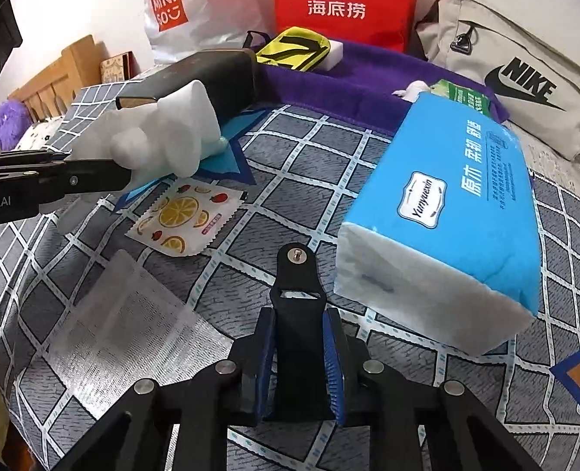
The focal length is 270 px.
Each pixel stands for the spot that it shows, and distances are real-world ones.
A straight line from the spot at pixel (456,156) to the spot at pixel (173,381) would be 171 mm long.
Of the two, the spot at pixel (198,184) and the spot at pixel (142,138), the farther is the spot at pixel (198,184).
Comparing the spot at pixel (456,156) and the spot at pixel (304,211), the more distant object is the spot at pixel (304,211).
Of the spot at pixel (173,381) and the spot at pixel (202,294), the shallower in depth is the spot at pixel (173,381).
